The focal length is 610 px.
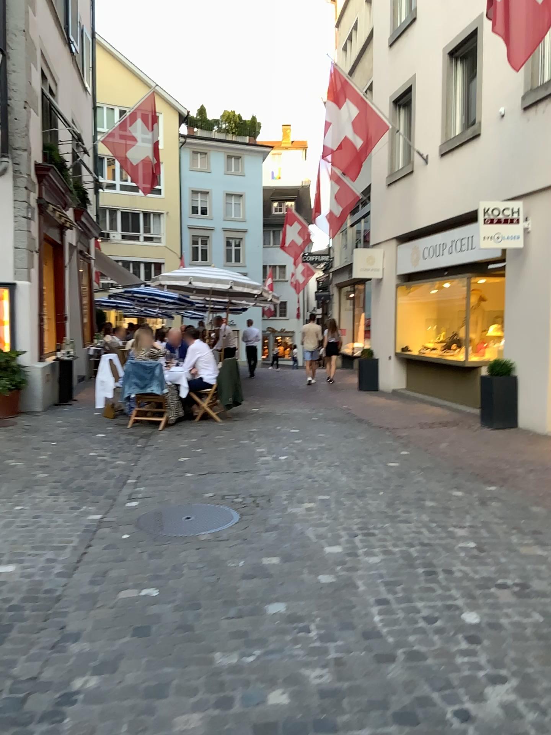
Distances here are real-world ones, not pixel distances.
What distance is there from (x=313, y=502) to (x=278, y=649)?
2059mm

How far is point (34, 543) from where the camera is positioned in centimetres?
375

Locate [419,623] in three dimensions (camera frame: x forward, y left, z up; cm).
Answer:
(279, -66, -121)

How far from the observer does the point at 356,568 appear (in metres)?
3.40

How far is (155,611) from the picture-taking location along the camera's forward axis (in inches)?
114

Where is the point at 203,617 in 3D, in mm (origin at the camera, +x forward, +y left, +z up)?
(2840, 330, -1204)

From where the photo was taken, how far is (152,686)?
7.59ft

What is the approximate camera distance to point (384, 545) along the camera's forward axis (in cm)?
376

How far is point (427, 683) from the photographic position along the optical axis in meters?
2.32

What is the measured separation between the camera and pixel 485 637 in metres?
2.66

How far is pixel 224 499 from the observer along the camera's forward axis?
466 cm

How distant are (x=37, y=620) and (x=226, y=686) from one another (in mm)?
1055

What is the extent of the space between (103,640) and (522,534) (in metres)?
2.78

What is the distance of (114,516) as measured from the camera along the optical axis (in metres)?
4.25

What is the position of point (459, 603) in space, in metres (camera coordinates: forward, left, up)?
(3.00, -0.91, -1.20)
